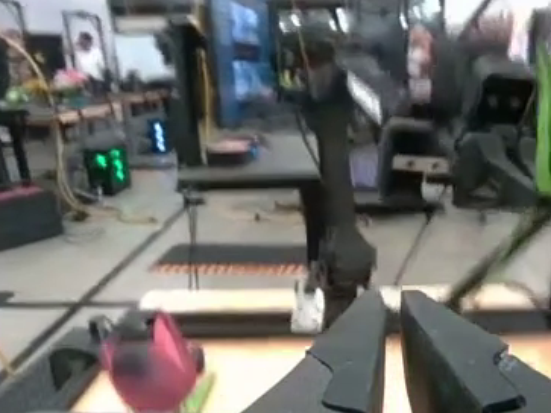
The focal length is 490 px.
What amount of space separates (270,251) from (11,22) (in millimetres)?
3448

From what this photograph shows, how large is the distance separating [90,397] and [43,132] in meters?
4.497

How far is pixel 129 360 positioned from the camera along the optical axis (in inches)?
9.25

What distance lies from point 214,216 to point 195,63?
2900 mm

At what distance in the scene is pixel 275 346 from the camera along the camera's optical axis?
2.585 ft

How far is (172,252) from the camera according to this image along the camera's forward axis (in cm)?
357.1

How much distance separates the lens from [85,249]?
3.779 meters

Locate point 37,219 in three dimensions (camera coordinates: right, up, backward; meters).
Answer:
(-1.780, -0.107, -3.993)

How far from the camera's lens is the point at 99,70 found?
17.456ft

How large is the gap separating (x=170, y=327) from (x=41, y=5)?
219.50 inches

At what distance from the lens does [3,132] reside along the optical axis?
14.038 feet

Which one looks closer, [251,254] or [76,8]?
[251,254]

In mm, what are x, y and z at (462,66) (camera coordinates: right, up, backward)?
(158, 119, -406)

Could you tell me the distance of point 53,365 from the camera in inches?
30.52

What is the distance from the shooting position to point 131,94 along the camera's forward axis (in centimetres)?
547.6

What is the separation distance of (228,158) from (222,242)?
7.289 feet

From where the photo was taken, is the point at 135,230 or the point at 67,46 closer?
the point at 135,230

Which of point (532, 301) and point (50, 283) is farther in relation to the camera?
point (50, 283)

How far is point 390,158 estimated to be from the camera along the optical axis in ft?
1.210

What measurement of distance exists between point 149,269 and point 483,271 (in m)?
2.831

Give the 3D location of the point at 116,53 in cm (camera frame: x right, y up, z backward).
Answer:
(-160.1, 155.0, -539.2)

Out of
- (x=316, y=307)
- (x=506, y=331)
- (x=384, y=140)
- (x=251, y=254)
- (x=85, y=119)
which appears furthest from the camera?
(x=85, y=119)

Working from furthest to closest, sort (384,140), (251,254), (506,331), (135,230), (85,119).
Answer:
(85,119)
(135,230)
(251,254)
(506,331)
(384,140)
